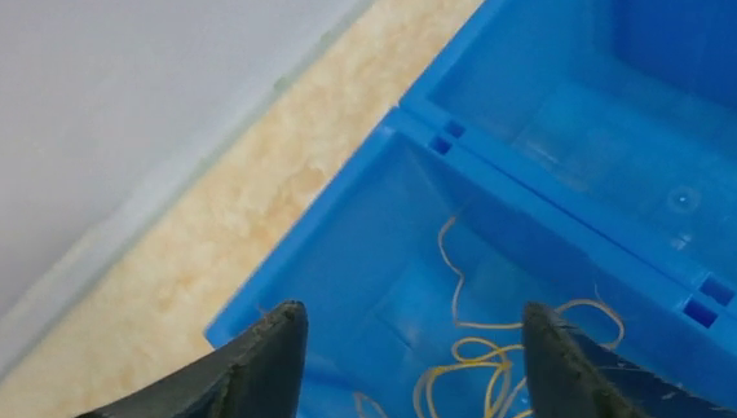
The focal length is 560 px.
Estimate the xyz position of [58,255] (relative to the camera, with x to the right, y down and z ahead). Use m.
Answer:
(-0.261, 0.040, 0.490)

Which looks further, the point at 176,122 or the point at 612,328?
the point at 176,122

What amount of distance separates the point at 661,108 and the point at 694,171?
0.160ft

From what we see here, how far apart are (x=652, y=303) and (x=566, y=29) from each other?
0.195m

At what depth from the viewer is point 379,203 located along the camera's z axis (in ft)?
1.000

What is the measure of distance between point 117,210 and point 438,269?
297 millimetres

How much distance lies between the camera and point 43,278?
49.2 cm

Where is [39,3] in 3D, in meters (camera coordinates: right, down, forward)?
(-0.205, -0.128, 0.372)

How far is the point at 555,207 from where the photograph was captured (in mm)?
236

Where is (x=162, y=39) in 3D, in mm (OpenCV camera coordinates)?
(-152, -125, 434)

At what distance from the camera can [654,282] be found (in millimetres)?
209

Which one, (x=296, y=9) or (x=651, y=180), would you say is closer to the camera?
(x=651, y=180)

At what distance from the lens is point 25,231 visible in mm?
458

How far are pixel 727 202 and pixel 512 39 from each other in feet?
0.516

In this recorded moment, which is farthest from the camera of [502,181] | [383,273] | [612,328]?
[383,273]

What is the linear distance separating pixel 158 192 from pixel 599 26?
1.212 feet

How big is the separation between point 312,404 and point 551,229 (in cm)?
14.1

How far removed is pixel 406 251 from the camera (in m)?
0.352

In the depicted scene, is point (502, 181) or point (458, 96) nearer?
point (502, 181)

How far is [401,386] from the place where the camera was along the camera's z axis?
0.342 metres

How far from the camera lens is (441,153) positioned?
278mm

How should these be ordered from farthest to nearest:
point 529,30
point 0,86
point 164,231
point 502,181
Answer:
point 164,231, point 0,86, point 529,30, point 502,181

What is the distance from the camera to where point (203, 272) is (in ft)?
1.452
